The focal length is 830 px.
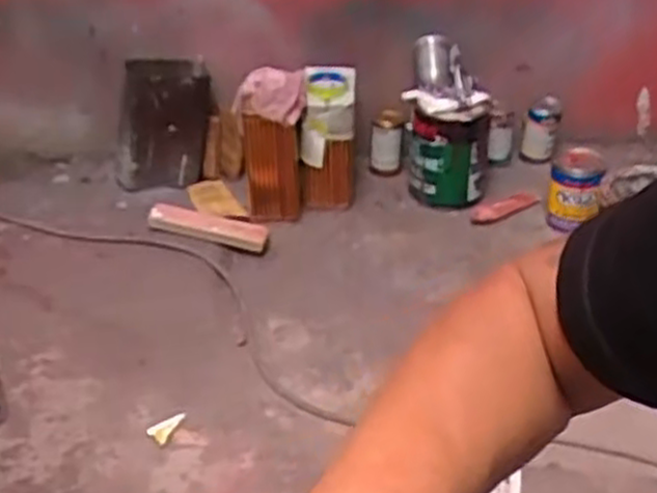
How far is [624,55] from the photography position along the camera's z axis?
1699 millimetres

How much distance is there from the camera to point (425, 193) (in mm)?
1644

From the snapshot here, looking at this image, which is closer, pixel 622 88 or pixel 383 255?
pixel 383 255

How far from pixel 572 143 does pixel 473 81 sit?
0.935 feet

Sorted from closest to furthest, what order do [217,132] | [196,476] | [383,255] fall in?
[196,476], [383,255], [217,132]

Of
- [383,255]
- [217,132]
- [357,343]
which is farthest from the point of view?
[217,132]

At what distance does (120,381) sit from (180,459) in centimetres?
18.8

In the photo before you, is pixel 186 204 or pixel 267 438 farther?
pixel 186 204

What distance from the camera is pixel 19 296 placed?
1331 mm

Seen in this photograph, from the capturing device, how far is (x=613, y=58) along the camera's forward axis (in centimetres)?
170.1

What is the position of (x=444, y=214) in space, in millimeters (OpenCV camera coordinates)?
(229, -64, 1626)

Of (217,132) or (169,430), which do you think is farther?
(217,132)

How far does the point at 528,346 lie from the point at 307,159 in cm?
119.5

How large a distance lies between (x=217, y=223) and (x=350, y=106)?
1.093ft

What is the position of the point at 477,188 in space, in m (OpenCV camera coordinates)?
(0.303, -0.118, 1.669)

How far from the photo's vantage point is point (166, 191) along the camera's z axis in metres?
1.660

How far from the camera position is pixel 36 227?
1.546 meters

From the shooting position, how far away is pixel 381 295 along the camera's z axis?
56.01 inches

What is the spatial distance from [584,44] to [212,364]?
101.4cm

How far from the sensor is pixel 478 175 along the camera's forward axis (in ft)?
5.414

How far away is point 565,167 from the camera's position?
1493mm

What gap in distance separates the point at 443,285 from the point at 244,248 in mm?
379

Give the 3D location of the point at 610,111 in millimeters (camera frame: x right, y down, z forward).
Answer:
(600, -287, 1746)
